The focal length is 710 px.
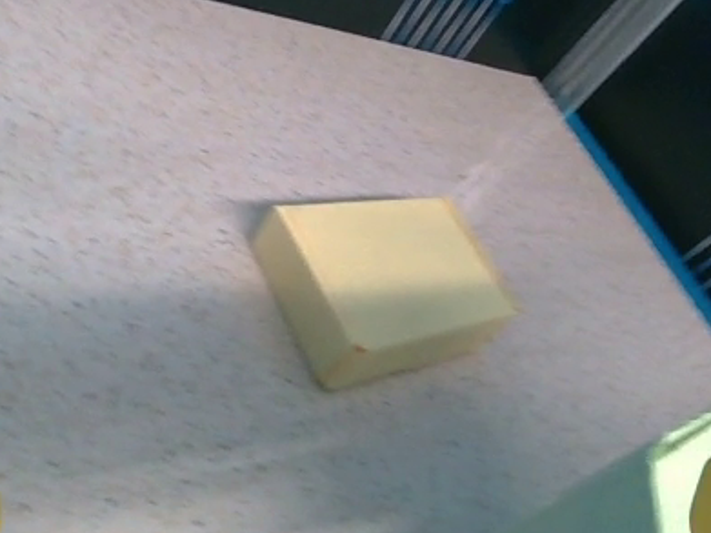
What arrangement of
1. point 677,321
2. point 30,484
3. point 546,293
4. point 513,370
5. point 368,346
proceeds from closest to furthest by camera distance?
point 30,484 → point 368,346 → point 513,370 → point 546,293 → point 677,321

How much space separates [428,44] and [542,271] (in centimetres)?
28.8

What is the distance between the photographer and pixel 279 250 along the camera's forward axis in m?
0.42

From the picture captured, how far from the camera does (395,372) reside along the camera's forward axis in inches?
17.72

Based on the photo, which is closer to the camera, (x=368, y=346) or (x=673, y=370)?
(x=368, y=346)

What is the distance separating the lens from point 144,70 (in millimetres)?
497

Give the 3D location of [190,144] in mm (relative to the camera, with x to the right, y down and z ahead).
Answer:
(-113, -83, 475)

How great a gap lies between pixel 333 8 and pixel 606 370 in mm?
402

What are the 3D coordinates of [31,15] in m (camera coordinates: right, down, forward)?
(-0.222, -0.172, 0.468)

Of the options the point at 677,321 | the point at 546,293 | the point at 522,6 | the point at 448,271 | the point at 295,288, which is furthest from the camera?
the point at 522,6

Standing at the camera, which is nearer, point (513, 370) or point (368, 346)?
point (368, 346)

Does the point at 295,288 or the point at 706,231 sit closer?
the point at 295,288

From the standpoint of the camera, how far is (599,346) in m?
0.59

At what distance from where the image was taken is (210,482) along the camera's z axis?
13.50 inches

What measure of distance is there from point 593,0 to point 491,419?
1.770ft

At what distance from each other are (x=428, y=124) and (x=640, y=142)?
30.5cm

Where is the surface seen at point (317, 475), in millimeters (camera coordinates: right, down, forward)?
(-20, 109, 377)

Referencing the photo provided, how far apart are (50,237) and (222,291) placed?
100mm

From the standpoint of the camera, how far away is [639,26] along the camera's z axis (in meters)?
0.80

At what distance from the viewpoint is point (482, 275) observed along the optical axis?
48.5 centimetres

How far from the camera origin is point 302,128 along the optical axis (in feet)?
1.81

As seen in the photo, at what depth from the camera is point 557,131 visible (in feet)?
2.63

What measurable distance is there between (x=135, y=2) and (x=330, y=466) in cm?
38.3
